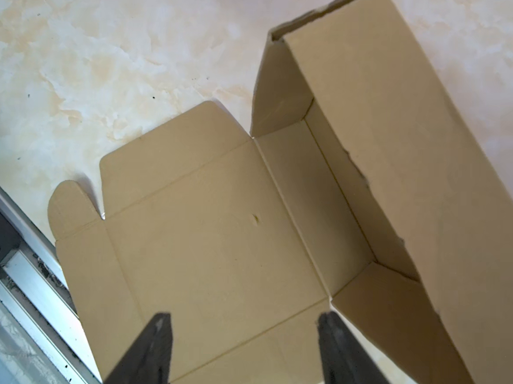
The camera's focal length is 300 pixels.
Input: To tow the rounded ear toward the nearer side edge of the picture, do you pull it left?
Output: yes
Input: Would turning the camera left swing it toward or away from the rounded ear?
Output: toward
